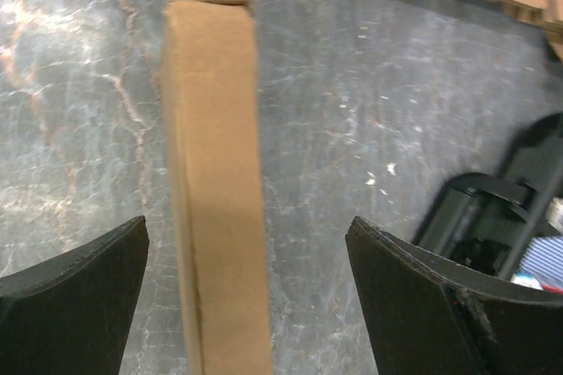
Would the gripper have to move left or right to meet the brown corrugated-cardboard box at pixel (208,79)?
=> Pretty sure it's left.
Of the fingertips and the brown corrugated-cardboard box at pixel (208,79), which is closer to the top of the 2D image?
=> The brown corrugated-cardboard box at pixel (208,79) is closer to the top edge than the fingertips.
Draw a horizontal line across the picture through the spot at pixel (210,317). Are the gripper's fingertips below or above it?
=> In the picture, the gripper's fingertips are above the spot at pixel (210,317).
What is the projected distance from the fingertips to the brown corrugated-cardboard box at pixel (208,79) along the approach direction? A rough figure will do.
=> It's 0.02 m.
